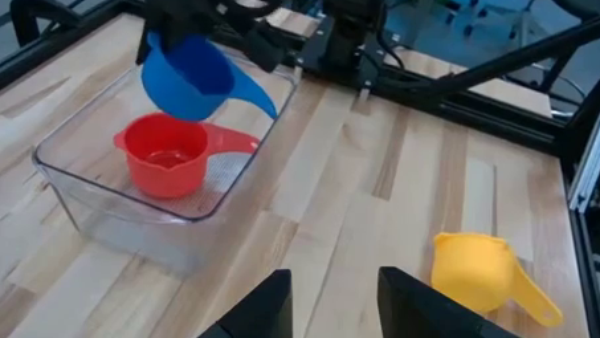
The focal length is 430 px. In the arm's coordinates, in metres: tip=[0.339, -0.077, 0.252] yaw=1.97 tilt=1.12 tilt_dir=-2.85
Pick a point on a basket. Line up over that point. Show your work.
Basket: pixel (81, 179)
Going straight down, the gripper lands: below the image
Gap right in the image ≈ -0.149 m
Gap up in the image ≈ 0.191 m
Image right, in the arm's axes = (cos(yaw), sin(yaw)) = (cos(1.97), sin(1.97)) = (-0.389, 0.921)
Image up, in the arm's axes = (-sin(yaw), cos(yaw)) = (-0.921, -0.389)
Move = gap right * image right + gap up * image up = -0.149 * (-0.389, 0.921) + 0.191 * (-0.921, -0.389) = (-0.118, -0.212) m
Target = tip + move = (0.339, -0.077) + (-0.118, -0.212) = (0.221, -0.289) m
Length of the move = sqrt((-0.118)^2 + (-0.212)^2) = 0.243 m
Lined up before the move (within 0.02 m)? 0.243 >= 0.02, so no
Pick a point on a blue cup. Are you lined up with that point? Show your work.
Blue cup: pixel (191, 77)
Going straight down, the gripper lands: below the image
Gap right in the image ≈ -0.076 m
Gap up in the image ≈ 0.264 m
Image right, in the arm's axes = (cos(yaw), sin(yaw)) = (cos(1.97), sin(1.97)) = (-0.389, 0.921)
Image up, in the arm's axes = (-sin(yaw), cos(yaw)) = (-0.921, -0.389)
Move = gap right * image right + gap up * image up = -0.076 * (-0.389, 0.921) + 0.264 * (-0.921, -0.389) = (-0.214, -0.173) m
Target = tip + move = (0.339, -0.077) + (-0.214, -0.173) = (0.125, -0.250) m
Length of the move = sqrt((-0.214)^2 + (-0.173)^2) = 0.275 m
Lined up (within 0.02 m)? 0.275 >= 0.02, so no
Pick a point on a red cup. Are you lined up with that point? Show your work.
Red cup: pixel (170, 154)
Going straight down, the gripper lands: below the image
Gap right in the image ≈ -0.104 m
Gap up in the image ≈ 0.315 m
Image right, in the arm's axes = (cos(yaw), sin(yaw)) = (cos(1.97), sin(1.97)) = (-0.389, 0.921)
Image up, in the arm's axes = (-sin(yaw), cos(yaw)) = (-0.921, -0.389)
Move = gap right * image right + gap up * image up = -0.104 * (-0.389, 0.921) + 0.315 * (-0.921, -0.389) = (-0.250, -0.218) m
Target = tip + move = (0.339, -0.077) + (-0.250, -0.218) = (0.089, -0.295) m
Length of the move = sqrt((-0.250)^2 + (-0.218)^2) = 0.332 m
Lined up (within 0.02 m)? 0.332 >= 0.02, so no
